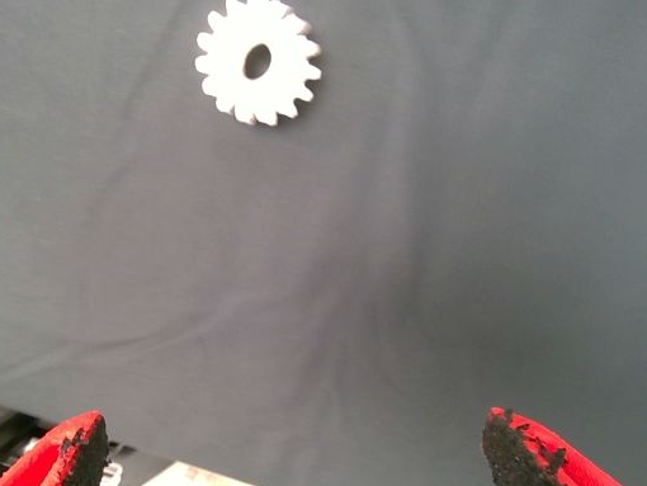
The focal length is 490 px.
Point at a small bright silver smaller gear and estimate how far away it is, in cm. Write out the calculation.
Location: (255, 24)
Endpoints: (196, 62), (310, 62)
Size in the image = 310 - 196 = 114 px
Physical size ~ 5.5 cm
Depth = focal length * physical size / size in the image = 490 * 5.5 / 114 = 23.6 cm
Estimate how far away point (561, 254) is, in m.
0.262
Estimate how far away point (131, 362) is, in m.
0.308
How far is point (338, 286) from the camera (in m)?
0.282
